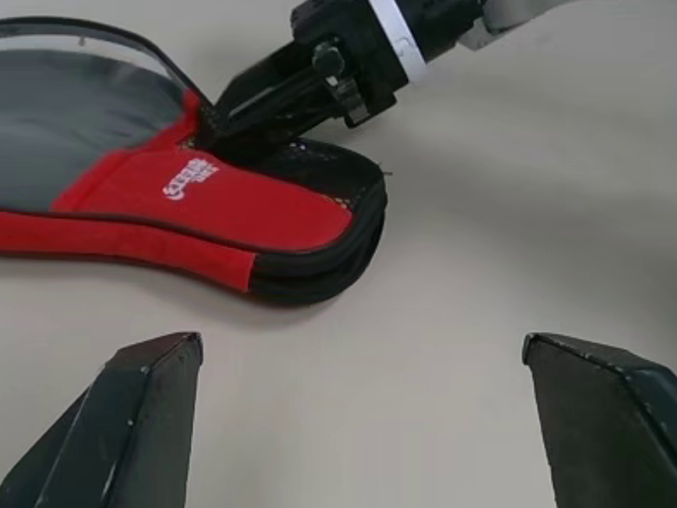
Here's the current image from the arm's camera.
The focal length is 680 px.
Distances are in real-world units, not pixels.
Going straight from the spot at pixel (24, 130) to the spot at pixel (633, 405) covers 32cm.
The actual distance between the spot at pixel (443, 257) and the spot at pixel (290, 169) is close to 8cm.
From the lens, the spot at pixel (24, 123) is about 33cm away.
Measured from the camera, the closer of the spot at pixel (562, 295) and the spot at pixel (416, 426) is the spot at pixel (416, 426).
